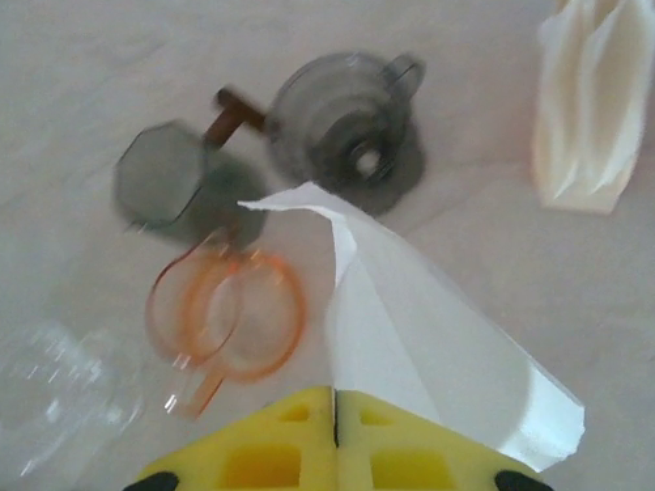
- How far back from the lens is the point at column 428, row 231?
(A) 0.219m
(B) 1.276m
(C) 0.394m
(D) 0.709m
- C
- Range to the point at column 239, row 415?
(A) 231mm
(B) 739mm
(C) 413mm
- C
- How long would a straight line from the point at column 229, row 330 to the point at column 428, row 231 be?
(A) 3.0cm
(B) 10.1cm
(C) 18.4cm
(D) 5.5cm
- C
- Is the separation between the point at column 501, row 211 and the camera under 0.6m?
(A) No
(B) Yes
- B
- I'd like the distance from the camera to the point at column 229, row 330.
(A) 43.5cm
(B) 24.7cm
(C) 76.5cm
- A
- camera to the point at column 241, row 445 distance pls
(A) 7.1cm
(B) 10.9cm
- A
